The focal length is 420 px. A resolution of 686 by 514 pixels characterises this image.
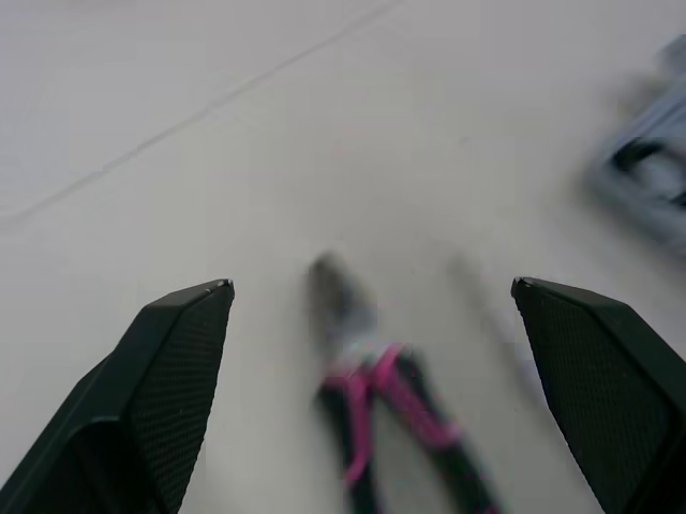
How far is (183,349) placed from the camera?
7.2cm

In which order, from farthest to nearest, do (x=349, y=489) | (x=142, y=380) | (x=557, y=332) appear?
(x=349, y=489)
(x=557, y=332)
(x=142, y=380)

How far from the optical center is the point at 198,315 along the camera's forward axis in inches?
3.14

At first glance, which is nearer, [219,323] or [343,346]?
[219,323]

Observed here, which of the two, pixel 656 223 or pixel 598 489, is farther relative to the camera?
pixel 656 223

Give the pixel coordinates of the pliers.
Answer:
(367, 405)

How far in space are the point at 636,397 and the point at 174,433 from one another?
0.071 m

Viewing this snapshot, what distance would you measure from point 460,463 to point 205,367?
0.487 feet

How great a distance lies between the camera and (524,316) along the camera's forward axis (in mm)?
100

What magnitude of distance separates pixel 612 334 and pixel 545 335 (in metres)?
0.021

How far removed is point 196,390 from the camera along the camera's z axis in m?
0.078

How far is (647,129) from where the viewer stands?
276 millimetres

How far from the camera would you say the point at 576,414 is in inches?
3.02

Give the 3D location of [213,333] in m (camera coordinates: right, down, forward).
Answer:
(-0.027, 0.016, 0.089)

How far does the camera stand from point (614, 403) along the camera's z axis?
66 millimetres

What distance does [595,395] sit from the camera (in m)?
0.071

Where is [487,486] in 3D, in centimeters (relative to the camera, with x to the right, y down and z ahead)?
(6.4, 10.0, 18.5)

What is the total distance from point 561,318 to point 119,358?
0.078 m
